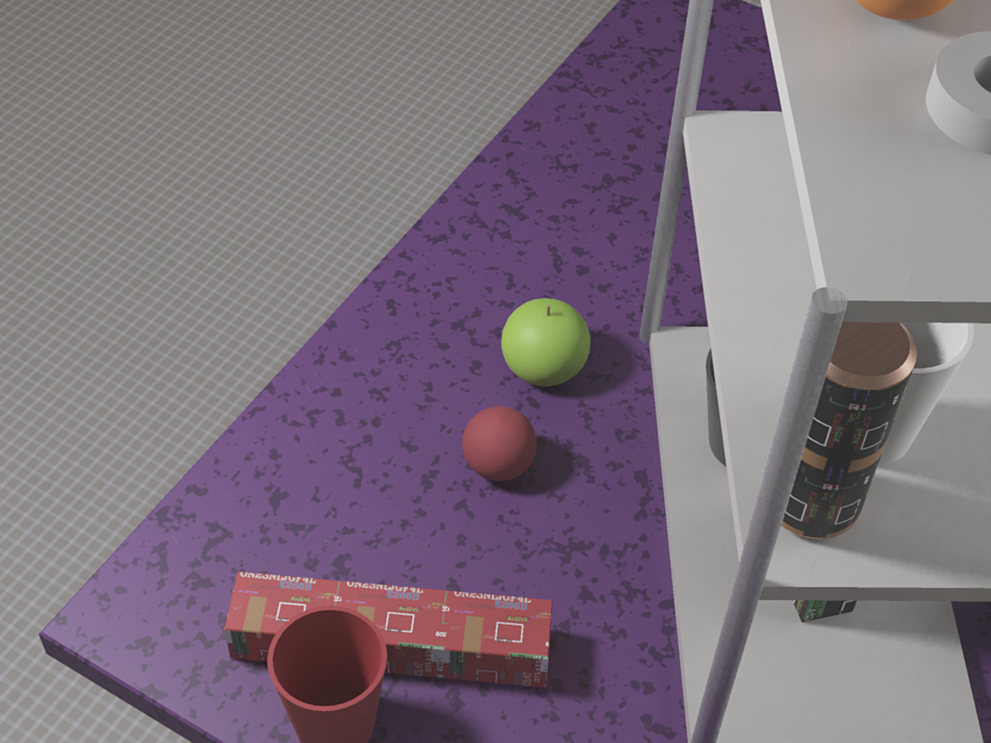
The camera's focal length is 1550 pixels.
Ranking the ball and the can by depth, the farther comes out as the ball.
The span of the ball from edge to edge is 5.2 cm.
